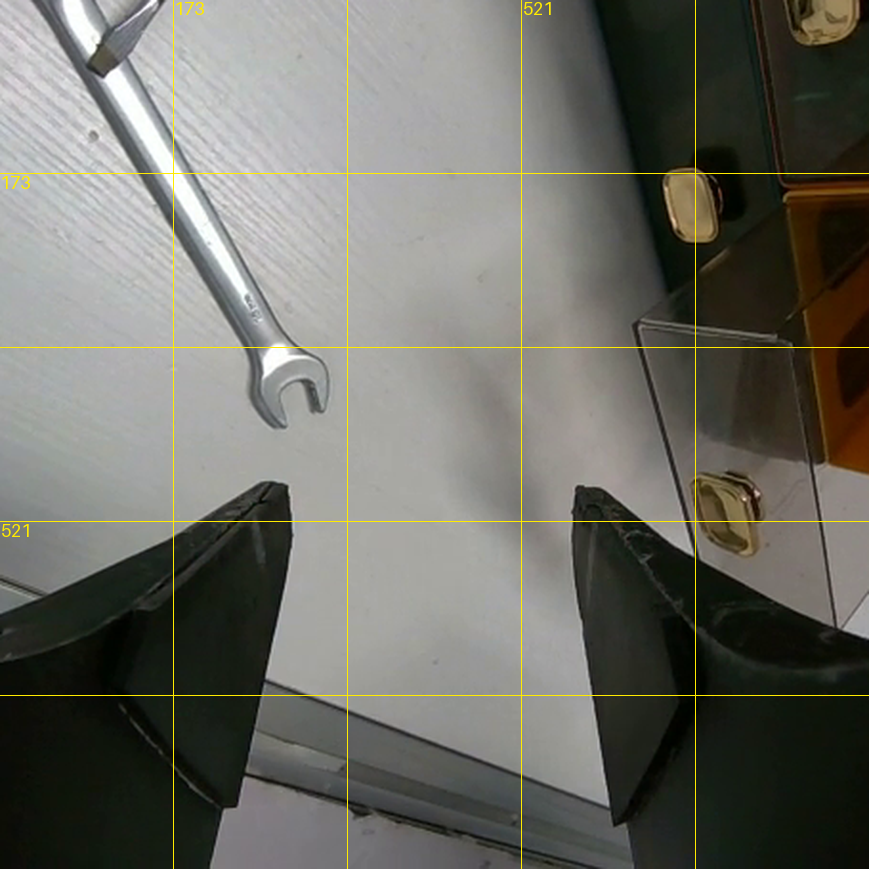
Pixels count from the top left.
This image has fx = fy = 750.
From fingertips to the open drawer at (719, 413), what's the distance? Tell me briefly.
Something like 0.174 m.

